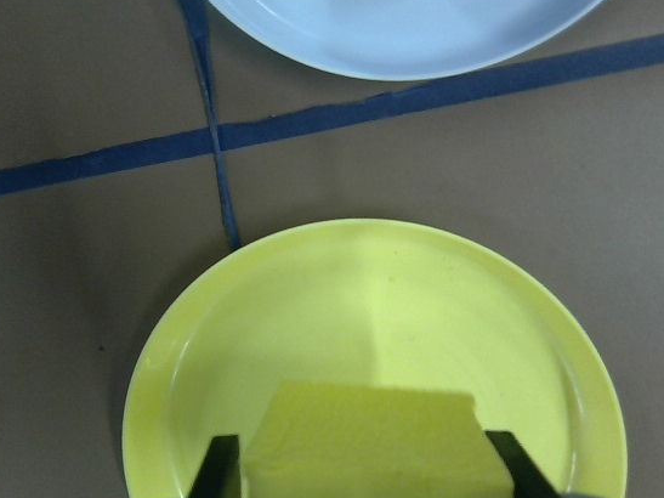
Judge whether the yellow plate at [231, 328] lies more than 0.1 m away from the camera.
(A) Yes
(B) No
A
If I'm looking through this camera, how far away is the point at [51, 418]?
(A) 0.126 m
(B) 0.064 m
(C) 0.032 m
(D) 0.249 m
D
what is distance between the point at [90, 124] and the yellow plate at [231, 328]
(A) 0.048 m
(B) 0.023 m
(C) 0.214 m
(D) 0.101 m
D
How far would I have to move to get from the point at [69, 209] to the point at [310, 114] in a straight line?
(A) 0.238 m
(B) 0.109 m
B
